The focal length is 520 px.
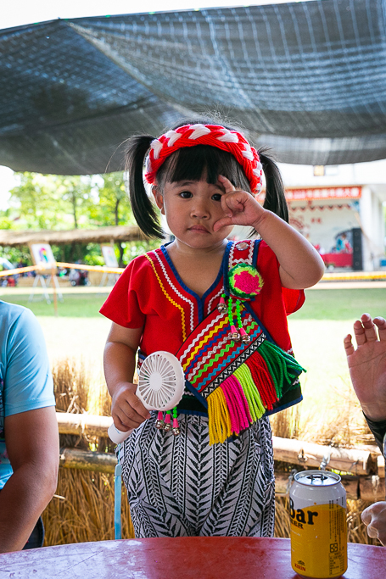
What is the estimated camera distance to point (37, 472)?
118 centimetres

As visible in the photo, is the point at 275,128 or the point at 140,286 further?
the point at 275,128

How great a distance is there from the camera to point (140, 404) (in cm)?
102

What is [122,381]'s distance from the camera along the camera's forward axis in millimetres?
1203

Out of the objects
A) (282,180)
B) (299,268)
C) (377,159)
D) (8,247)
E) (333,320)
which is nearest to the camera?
(299,268)

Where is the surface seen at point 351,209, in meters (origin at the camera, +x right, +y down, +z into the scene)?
(5.04, -2.54, 16.42)

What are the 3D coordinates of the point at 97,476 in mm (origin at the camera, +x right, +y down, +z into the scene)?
(-445, 870, 2396)

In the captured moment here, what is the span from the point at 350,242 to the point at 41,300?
1013 centimetres

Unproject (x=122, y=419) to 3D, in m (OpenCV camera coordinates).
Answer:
(-0.14, 0.26, 1.05)

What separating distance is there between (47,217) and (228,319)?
63.1 ft

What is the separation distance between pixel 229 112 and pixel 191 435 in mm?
1813

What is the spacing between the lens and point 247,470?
3.91 ft

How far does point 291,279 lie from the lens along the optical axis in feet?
3.90

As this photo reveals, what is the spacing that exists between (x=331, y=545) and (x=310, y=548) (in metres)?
0.03

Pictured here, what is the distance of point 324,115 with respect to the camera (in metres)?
2.49

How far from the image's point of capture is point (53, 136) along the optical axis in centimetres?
288

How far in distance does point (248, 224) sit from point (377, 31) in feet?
4.76

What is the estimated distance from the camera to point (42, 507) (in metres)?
1.16

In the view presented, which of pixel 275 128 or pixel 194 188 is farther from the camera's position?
pixel 275 128

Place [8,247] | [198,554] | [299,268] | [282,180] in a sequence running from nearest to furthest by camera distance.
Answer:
[198,554] → [299,268] → [282,180] → [8,247]

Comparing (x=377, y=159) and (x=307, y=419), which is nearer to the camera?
(x=307, y=419)

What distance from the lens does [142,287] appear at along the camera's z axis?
1.28m

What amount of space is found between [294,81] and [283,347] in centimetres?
159
